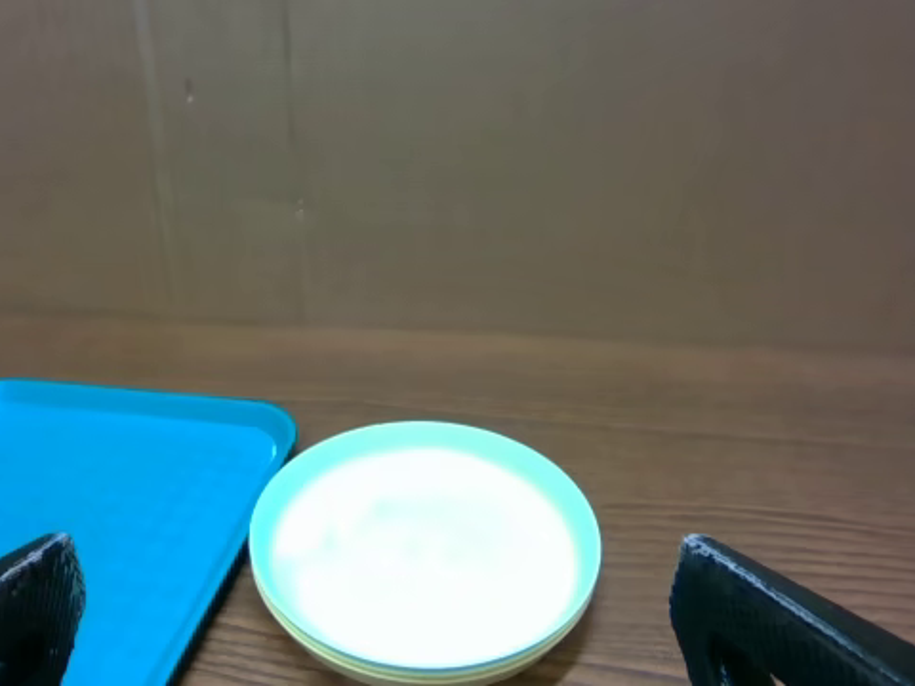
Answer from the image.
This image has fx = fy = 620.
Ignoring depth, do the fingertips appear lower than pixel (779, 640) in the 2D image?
No.
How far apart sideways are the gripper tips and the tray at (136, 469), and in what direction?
I'd say 165 millimeters left.
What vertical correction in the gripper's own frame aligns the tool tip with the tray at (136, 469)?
You'd move 185 millimeters down.
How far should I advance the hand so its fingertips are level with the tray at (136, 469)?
276 millimeters more.
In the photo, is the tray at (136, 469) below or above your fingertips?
The tray at (136, 469) appears above the fingertips in the photo.
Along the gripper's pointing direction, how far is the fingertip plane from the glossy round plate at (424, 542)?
Close to 194 millimeters.
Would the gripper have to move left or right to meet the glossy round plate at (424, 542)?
The answer is right.
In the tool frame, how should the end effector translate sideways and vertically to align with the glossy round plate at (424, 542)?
Move 27 millimeters right and 173 millimeters down.
